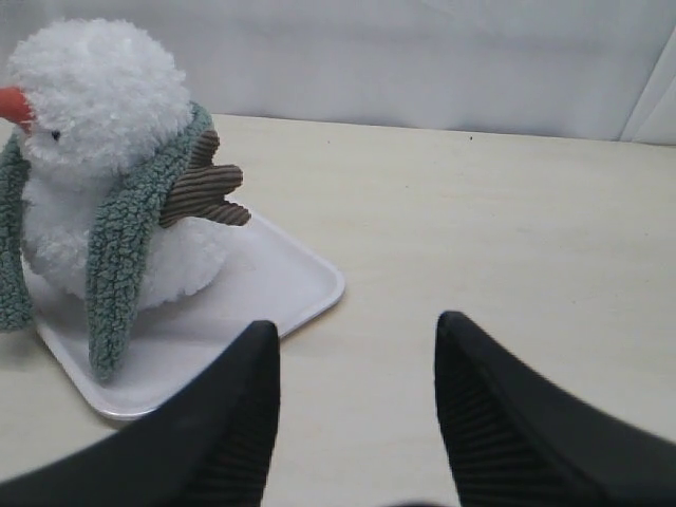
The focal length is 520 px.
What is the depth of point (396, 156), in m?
0.628
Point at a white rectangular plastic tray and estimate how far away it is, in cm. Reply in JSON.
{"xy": [273, 280], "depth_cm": 41.9}
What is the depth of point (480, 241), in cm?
48.6
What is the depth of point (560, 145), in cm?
68.4
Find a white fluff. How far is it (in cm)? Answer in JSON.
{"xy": [99, 83], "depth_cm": 28.7}
